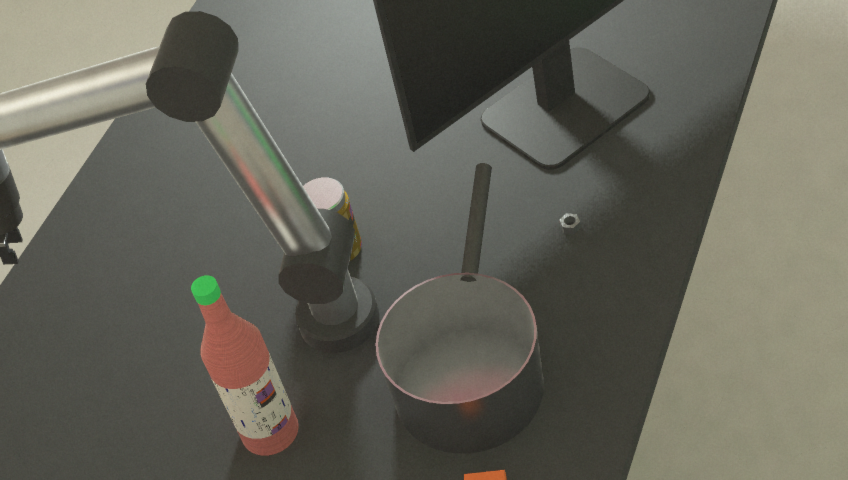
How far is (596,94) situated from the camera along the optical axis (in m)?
2.07

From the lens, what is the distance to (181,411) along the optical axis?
1826 millimetres

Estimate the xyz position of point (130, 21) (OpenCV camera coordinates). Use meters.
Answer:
(-0.844, -0.628, 3.950)

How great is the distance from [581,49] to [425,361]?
0.62m

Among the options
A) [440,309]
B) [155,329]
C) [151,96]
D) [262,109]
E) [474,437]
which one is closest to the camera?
[151,96]

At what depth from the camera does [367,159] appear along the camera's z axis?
2.08 meters

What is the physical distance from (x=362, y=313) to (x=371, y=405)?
13.0 centimetres

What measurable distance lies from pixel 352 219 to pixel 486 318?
247 millimetres

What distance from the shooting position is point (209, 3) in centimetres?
239.6

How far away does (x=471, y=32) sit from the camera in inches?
72.40

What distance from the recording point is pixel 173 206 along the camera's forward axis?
208.2cm

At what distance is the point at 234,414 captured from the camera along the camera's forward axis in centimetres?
169.7

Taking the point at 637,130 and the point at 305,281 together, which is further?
the point at 637,130

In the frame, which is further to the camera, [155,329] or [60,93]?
[155,329]

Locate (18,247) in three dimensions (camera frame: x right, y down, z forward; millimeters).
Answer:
(-1010, 19, 3424)

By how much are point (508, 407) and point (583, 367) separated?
150 mm

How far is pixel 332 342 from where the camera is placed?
1.82 m
